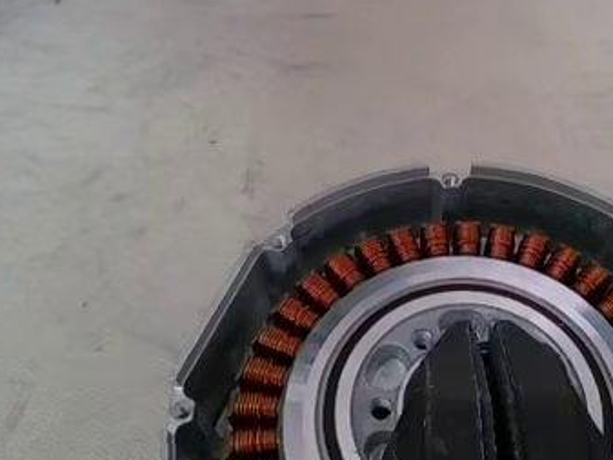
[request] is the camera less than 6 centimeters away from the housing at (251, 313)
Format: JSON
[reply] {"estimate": false}
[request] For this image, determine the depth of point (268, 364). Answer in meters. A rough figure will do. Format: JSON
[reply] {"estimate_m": 0.12}
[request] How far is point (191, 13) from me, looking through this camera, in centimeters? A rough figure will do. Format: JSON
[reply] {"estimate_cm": 21}
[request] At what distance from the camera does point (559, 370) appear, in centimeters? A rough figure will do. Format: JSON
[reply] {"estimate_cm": 8}
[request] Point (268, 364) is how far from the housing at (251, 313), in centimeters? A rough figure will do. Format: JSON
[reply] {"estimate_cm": 1}
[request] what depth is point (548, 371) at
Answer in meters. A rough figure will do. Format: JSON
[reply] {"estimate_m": 0.08}
